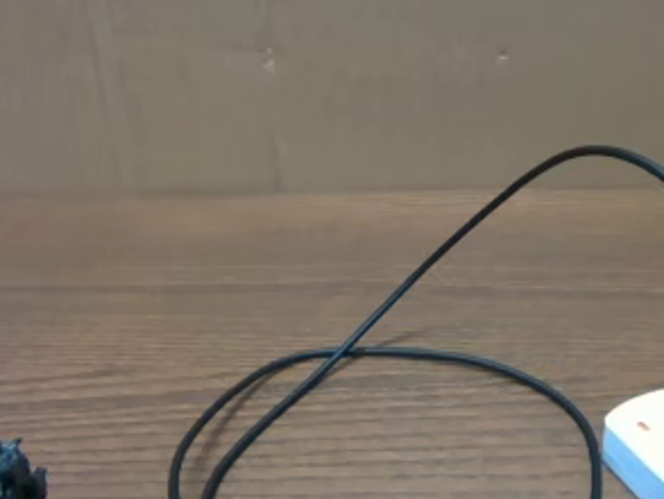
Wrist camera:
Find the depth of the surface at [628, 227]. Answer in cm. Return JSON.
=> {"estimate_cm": 53.1}
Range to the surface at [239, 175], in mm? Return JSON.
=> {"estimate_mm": 663}
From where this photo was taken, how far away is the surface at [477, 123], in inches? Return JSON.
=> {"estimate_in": 23.6}
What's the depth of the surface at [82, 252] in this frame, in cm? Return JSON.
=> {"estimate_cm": 58.8}
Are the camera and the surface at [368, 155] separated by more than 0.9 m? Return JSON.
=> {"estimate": false}
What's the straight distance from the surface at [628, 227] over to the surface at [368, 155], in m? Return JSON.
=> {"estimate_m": 0.225}
